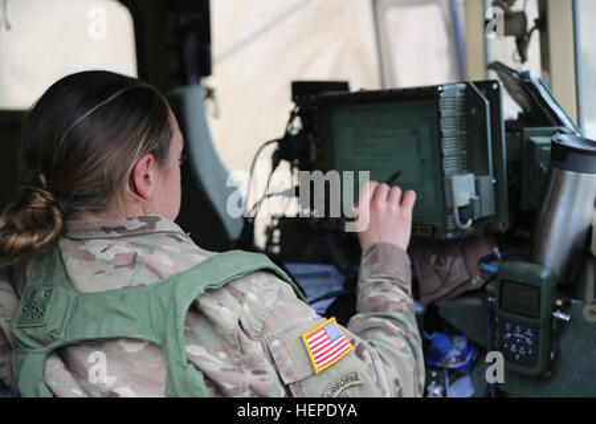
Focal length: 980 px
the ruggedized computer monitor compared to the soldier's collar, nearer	the soldier's collar
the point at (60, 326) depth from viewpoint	1.23 meters
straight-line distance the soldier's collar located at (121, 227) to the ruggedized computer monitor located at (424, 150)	0.67 meters
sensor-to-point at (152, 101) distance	1.33 meters
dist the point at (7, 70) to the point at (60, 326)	1.50 meters
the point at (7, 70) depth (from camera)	2.56 meters
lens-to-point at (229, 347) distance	1.22 meters
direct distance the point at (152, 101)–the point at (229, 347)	0.36 meters
